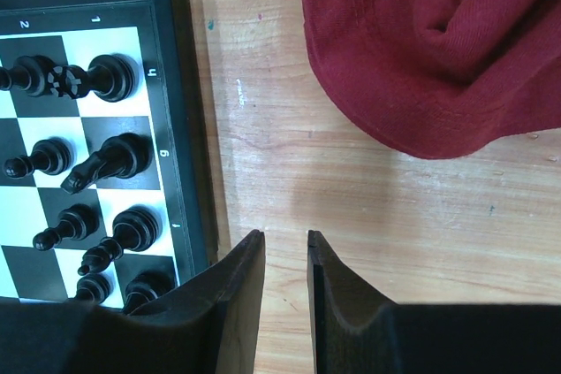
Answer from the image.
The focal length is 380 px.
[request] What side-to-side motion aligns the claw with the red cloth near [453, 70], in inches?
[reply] 2.0 in right
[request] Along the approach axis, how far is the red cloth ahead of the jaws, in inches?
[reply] 0.6 in
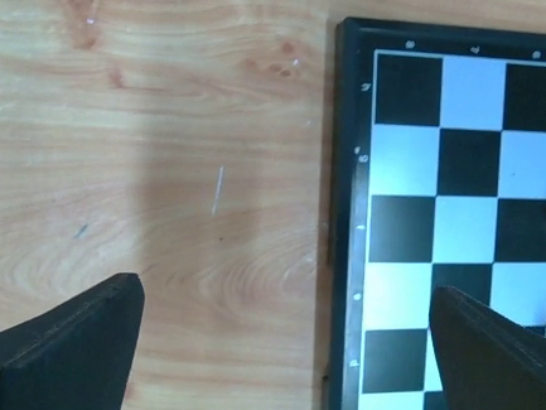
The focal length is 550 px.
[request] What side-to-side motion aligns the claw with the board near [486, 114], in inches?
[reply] 3.6 in right
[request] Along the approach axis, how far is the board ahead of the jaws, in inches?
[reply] 4.8 in
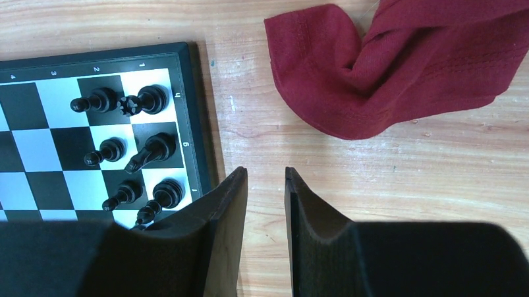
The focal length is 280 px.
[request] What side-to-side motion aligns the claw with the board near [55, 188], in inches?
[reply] 6.2 in left
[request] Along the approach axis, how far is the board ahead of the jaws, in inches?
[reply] 0.9 in
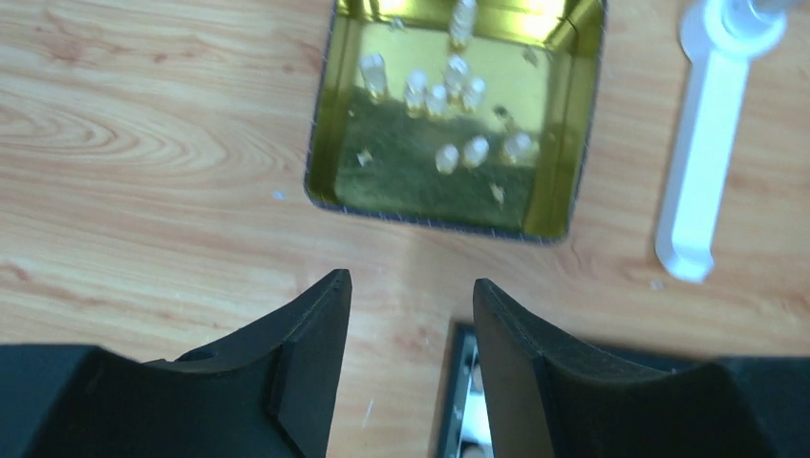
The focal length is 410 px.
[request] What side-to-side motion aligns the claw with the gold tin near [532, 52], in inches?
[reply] 3.4 in right
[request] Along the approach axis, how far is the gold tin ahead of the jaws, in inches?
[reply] 8.8 in
